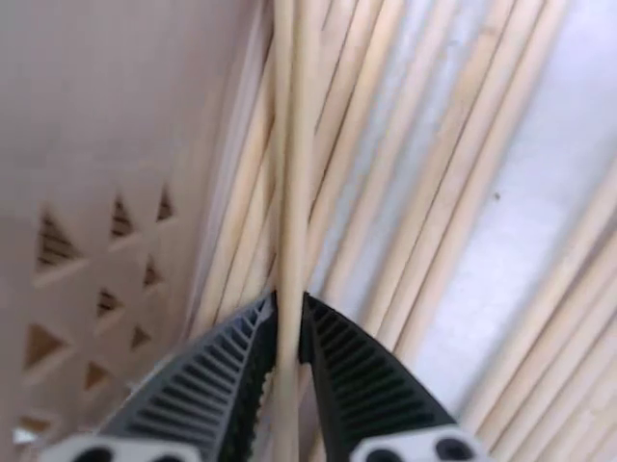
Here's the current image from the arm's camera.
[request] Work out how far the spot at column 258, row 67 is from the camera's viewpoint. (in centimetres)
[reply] From the viewpoint of this photo, the spot at column 258, row 67 is 11.5 cm away.
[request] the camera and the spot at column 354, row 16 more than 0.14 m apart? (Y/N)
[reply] N
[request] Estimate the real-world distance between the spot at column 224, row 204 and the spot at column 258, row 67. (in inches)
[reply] The vector from the spot at column 224, row 204 to the spot at column 258, row 67 has a length of 1.5 in.
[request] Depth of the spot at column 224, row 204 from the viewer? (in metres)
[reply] Along the camera's viewing axis, the spot at column 224, row 204 is 0.126 m out.
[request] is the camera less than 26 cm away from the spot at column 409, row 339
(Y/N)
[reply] Y
